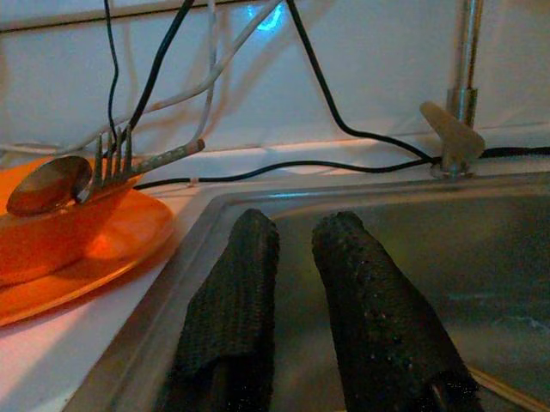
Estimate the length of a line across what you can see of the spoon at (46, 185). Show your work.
Real size ~ 2.6 cm
Opposite edges: (36, 169), (60, 208)
Size in the image = sqrt((60 - 36)**2 + (208 - 169)**2) = 46 px
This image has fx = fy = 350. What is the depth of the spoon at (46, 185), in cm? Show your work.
Depth = focal length * real size / size in the image = 350 * 2.6 / 46 = 19.8 cm
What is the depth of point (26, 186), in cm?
19.5
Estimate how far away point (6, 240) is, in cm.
19.4
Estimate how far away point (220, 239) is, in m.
0.28
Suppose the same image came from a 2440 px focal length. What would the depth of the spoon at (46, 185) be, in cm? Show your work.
Depth = focal length * real size / size in the image = 2440 * 2.6 / 46 = 137.9 cm
